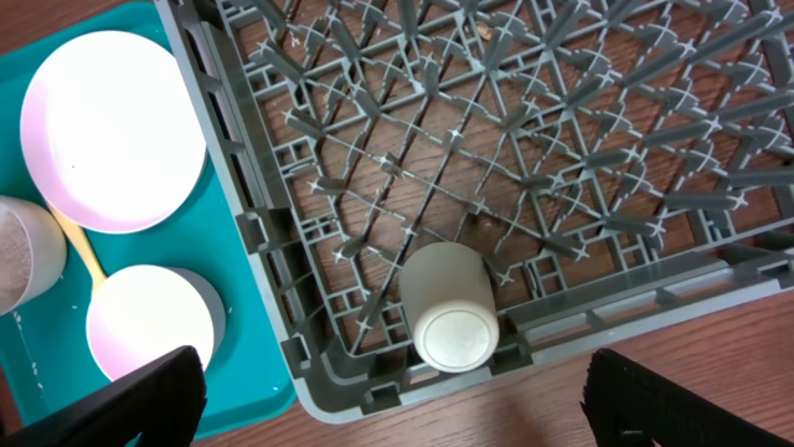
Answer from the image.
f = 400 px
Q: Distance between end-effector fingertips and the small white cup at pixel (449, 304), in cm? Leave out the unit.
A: 16.2
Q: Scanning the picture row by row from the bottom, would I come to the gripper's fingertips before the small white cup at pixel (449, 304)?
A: yes
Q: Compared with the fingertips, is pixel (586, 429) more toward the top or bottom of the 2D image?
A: bottom
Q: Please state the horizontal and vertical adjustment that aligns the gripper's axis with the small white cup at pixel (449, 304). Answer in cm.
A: right: 3.5; down: 8.1
